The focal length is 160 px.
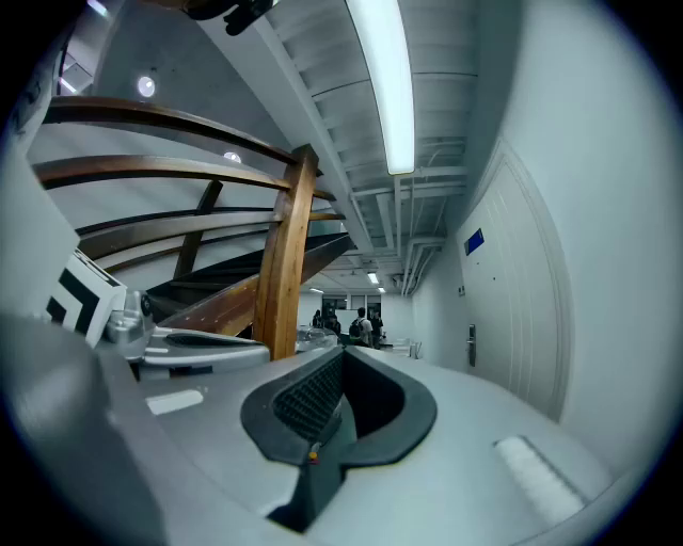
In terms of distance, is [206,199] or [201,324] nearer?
[201,324]

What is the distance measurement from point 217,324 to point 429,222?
247.8 cm

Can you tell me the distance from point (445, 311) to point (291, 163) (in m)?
2.364

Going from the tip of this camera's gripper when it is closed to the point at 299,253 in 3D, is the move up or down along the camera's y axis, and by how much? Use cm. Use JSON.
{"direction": "up", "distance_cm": 14.2}

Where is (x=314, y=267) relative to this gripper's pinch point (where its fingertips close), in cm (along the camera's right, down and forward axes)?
(-22.8, -8.0, 114.4)

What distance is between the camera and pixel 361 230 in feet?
6.888

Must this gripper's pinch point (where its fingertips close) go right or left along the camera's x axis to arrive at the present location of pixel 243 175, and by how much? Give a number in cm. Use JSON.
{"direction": "left", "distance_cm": 39.3}

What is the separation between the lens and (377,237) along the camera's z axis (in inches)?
107.68

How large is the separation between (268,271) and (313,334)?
0.739 metres

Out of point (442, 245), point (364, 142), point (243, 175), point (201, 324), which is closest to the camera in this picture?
point (201, 324)

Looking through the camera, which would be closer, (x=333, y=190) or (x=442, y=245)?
(x=333, y=190)

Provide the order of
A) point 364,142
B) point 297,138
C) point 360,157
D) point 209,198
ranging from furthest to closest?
point 209,198 → point 360,157 → point 364,142 → point 297,138

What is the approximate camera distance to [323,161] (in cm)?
108.4

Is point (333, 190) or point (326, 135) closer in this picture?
point (326, 135)

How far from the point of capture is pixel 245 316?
631 mm

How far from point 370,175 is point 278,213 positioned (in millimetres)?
1136

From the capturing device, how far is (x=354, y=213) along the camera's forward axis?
174.7 cm

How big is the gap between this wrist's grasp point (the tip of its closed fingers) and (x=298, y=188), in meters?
0.891

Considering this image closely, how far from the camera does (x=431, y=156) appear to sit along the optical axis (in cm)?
110.5

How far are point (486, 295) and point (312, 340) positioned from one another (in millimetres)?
1292

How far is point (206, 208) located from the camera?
1.392 meters

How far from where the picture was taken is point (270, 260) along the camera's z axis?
2.353 feet

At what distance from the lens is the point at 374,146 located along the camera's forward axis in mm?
1130

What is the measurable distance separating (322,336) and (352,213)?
130.8 cm

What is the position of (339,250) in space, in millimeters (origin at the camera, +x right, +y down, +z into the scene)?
(-49, -238, 1845)

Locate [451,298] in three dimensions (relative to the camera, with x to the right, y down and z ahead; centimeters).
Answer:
(131.4, 33.6, 173.6)

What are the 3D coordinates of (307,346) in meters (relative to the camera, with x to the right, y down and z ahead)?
(-0.256, 0.534, 1.060)
